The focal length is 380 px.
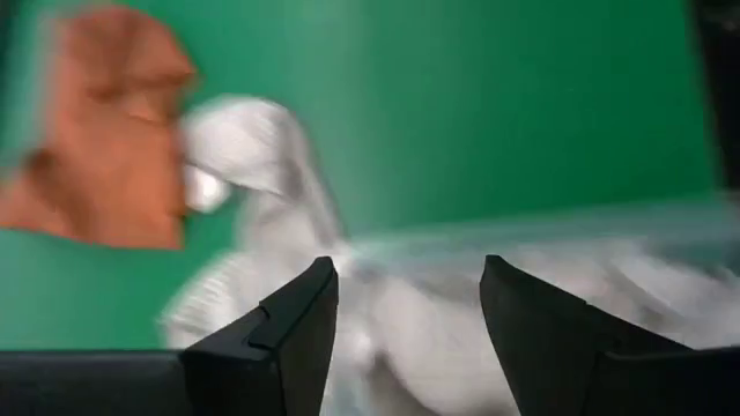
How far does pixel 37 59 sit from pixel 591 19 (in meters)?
0.588

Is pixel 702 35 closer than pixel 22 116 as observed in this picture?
Yes

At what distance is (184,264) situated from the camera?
350 millimetres

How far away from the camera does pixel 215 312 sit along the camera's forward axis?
1.038 feet

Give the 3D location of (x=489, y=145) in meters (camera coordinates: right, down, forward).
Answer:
(0.104, -0.060, 0.336)

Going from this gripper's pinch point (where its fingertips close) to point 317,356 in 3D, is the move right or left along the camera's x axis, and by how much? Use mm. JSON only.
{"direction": "left", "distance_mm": 22}

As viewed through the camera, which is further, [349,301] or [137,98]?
[137,98]

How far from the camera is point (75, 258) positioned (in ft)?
1.199

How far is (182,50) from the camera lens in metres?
0.391

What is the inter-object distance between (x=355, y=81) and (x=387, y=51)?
44 mm

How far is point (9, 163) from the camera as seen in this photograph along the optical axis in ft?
1.303

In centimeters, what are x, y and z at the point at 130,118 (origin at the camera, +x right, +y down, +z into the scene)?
(-23.9, -9.2, 36.5)

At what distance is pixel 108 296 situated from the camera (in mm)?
354

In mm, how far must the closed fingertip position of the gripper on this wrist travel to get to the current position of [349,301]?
204

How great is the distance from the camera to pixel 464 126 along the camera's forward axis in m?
0.343

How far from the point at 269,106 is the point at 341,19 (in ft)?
0.397

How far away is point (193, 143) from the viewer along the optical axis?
36.6 centimetres

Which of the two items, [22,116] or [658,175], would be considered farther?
[22,116]

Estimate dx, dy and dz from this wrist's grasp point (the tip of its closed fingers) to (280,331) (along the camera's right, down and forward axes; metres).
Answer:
(-0.026, 0.001, -0.046)

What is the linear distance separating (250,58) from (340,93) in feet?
0.347

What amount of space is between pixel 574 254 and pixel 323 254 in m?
0.208

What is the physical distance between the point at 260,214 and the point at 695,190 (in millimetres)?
367

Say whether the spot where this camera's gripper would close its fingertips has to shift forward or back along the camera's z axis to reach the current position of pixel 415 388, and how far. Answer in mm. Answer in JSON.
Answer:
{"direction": "forward", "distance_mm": 186}

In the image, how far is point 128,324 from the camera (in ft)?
1.134

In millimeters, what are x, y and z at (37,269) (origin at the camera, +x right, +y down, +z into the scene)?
(-334, 58, 368)
